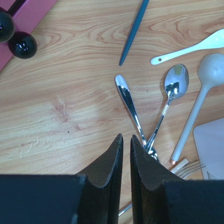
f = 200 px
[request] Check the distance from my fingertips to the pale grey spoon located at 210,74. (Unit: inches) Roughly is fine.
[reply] 7
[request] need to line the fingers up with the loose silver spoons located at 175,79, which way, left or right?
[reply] right
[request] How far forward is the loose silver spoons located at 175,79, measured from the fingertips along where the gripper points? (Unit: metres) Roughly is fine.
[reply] 0.15
